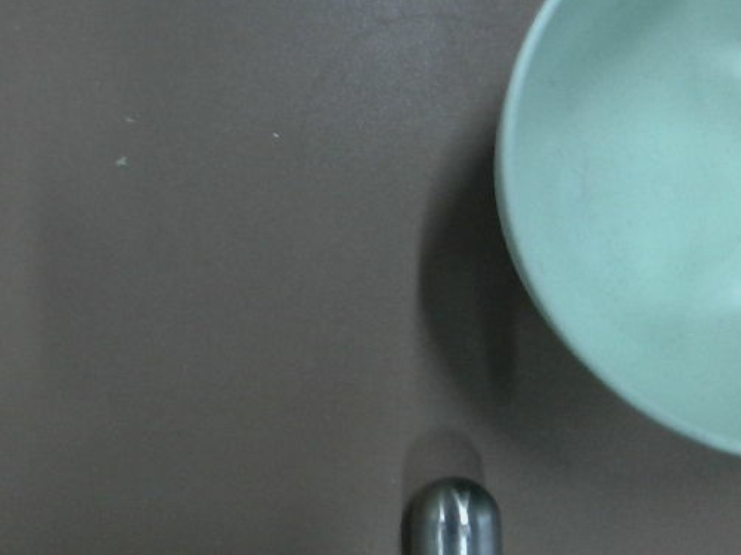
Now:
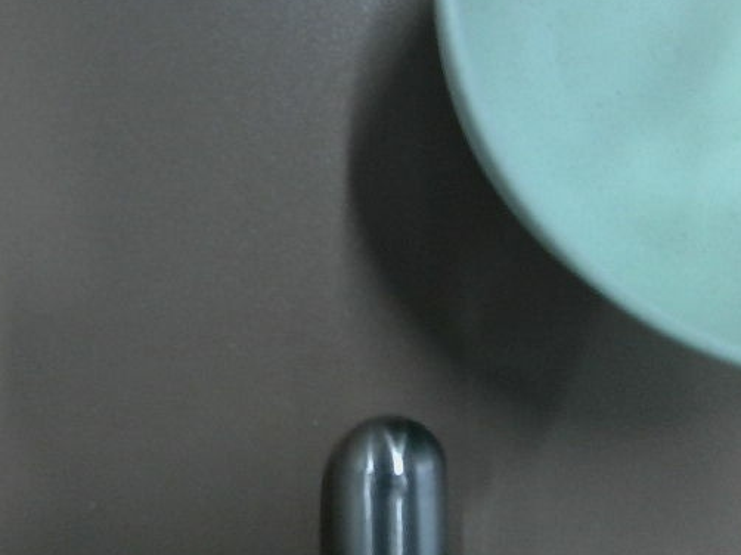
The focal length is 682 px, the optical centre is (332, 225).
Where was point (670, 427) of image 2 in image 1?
[675, 488]
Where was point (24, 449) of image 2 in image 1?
[167, 496]
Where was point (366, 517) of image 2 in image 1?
out of view
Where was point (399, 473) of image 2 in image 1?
[464, 523]
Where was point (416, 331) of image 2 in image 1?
[472, 407]
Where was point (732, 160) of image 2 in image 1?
[720, 275]
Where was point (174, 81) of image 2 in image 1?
[287, 211]
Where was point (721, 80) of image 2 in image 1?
[710, 213]
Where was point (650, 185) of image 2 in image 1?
[655, 295]
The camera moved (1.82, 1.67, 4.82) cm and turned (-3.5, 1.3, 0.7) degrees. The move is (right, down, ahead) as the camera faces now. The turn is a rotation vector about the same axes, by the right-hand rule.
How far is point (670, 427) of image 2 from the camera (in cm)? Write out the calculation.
In image 1: (675, 488)
Lens distortion: small
Corrected for the turn = (675, 488) rotated by (3.5, -1.3, -0.7) degrees = (652, 435)
Shift in x = 652 - 670 = -18 px
Pixels from centre = 652 - 332 = 320 px
Depth = (focal length * move right - pixels from centre * move ahead) / shift = (682 * 1.82 - 320 * 4.82) / (-18) = (1241.24 - 1542.4) / (-18) = -301.16 / (-18) = 16.7 cm
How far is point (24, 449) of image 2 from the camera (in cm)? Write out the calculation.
In image 1: (167, 496)
Lens distortion: small
Corrected for the turn = (167, 496) rotated by (3.5, -1.3, -0.7) degrees = (157, 452)
Shift in x = 157 - 24 = 133 px
Pixels from centre = 157 - 332 = -175 px
Depth = (focal length * move right - pixels from centre * move ahead) / shift = (682 * 1.82 - (-175) * 4.82) / 133 = (1241.24 - (-843.5)) / 133 = 2084.74 / 133 = 15.7 cm
